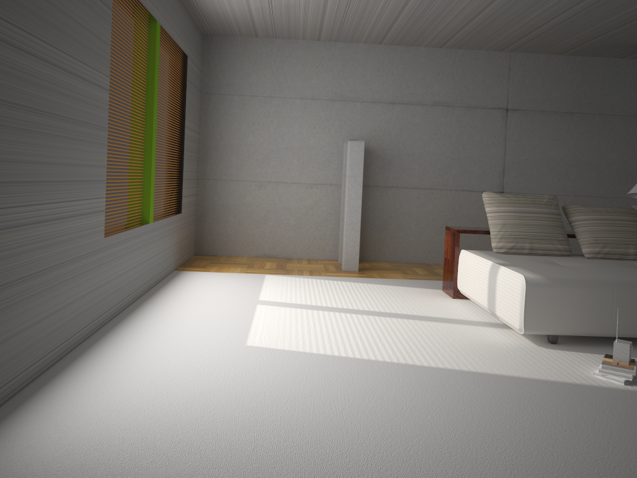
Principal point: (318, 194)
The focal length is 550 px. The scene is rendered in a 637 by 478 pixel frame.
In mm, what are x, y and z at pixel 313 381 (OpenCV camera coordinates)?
(-30, 1076, 3168)

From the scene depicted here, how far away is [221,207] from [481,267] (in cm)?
415

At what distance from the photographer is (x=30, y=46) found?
2.78m

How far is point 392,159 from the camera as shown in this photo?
800 centimetres

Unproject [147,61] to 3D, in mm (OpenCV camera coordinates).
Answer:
(-1632, -1272, 5235)

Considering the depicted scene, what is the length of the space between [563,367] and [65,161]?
11.2 ft

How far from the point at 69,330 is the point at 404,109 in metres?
5.72

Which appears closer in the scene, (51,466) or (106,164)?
(51,466)

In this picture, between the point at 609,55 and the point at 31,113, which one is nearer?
the point at 31,113

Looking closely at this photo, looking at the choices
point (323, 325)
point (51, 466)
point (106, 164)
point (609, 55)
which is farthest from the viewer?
point (609, 55)

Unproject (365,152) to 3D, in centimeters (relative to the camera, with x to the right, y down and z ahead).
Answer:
(68, -61, 798)

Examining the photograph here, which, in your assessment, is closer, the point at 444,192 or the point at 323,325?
the point at 323,325

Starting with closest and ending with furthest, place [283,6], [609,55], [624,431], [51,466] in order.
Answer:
1. [51,466]
2. [624,431]
3. [283,6]
4. [609,55]

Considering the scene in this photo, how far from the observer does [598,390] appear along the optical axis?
3238 mm

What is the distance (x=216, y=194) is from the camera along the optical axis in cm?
790

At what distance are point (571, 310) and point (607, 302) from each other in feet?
0.90

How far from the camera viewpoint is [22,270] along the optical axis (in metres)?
2.81

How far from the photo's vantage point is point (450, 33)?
7.18 m

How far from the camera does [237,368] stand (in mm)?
3335

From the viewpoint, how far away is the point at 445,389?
315 cm

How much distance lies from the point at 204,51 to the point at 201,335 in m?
4.99

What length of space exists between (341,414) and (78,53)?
2.61 meters

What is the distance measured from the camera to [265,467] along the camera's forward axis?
221 cm
